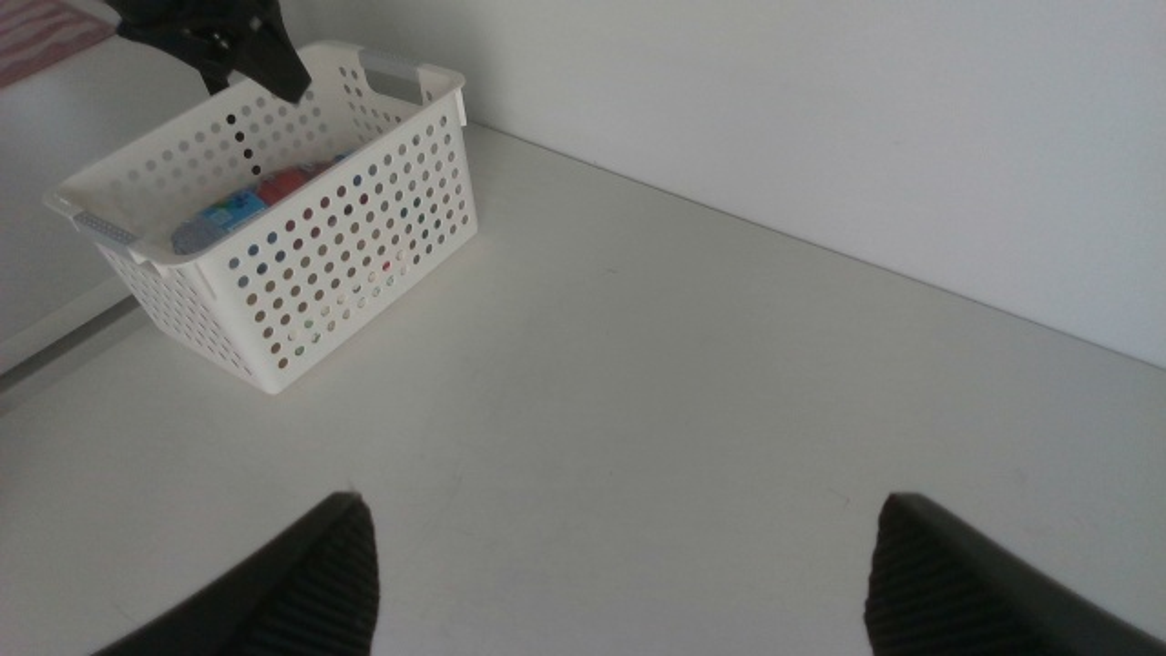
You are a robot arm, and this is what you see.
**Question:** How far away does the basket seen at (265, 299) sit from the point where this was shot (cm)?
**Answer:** The depth is 56.7 cm.

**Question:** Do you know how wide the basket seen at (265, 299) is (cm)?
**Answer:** About 30.1 cm across.

